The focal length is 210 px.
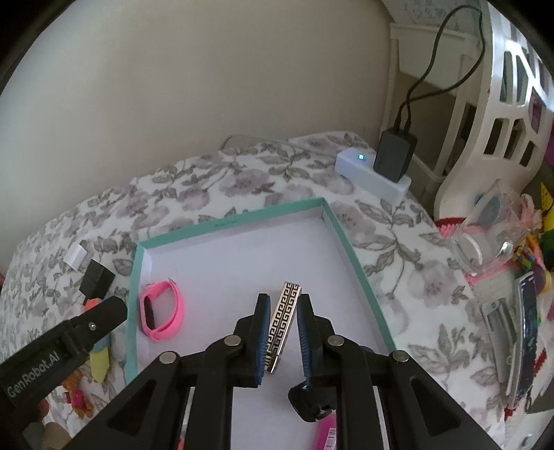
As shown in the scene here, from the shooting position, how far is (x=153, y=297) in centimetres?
19.7

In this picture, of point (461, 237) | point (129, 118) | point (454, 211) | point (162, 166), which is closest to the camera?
point (461, 237)

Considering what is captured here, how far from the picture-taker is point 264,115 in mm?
372

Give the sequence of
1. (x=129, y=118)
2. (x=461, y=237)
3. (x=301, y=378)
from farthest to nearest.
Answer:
(x=129, y=118)
(x=461, y=237)
(x=301, y=378)

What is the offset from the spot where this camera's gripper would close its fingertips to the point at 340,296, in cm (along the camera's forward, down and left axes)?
(6.5, 1.3, -5.6)

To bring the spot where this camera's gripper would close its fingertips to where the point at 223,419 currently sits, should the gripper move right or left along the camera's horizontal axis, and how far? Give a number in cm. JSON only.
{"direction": "left", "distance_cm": 1.7}

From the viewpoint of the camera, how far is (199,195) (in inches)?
11.82

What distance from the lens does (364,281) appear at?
178 millimetres

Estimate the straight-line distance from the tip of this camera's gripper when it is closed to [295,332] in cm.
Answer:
6.4

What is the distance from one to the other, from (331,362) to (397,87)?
1.684 ft

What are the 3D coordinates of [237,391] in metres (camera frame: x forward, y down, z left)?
(0.147, 0.125, 0.037)

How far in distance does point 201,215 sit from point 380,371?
268 millimetres

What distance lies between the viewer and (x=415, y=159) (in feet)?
1.07

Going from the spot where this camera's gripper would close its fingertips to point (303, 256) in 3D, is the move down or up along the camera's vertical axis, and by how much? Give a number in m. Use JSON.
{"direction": "up", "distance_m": 0.023}

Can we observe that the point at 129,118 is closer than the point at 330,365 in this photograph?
No

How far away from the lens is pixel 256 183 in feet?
1.00

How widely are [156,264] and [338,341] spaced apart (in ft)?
0.75

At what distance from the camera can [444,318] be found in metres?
0.17

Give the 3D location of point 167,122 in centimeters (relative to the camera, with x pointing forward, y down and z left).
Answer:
(33.2, -24.5, 22.7)

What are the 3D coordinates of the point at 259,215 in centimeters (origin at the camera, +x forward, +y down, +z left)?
(23.5, -3.1, 2.4)

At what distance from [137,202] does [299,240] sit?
0.29 metres

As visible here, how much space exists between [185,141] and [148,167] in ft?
0.35

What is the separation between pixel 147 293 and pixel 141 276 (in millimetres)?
28

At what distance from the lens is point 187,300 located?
19.9cm

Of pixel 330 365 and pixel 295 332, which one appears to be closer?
pixel 330 365

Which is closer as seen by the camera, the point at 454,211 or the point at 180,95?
the point at 454,211

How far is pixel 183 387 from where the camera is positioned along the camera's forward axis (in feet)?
0.20
